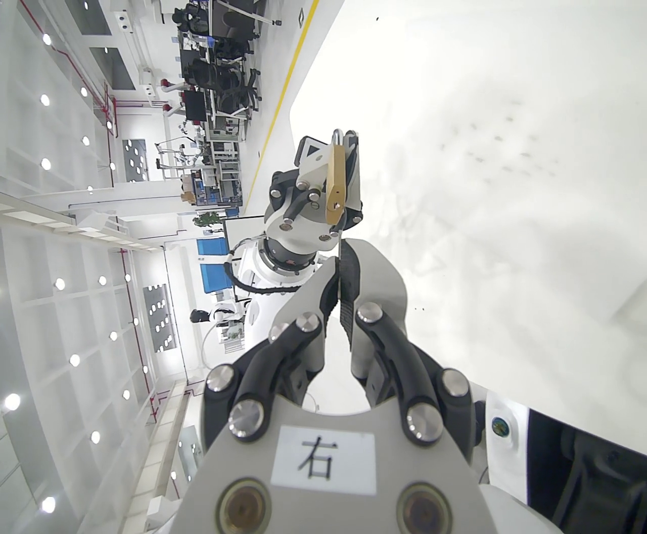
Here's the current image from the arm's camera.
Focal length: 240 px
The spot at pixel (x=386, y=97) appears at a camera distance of 0.33 metres.
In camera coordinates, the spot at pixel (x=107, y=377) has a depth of 4.16 metres.
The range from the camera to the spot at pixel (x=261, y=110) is 3.72 metres.
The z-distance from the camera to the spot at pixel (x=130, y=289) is 5.31 metres.
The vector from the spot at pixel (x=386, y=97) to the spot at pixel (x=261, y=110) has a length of 4.16 metres.
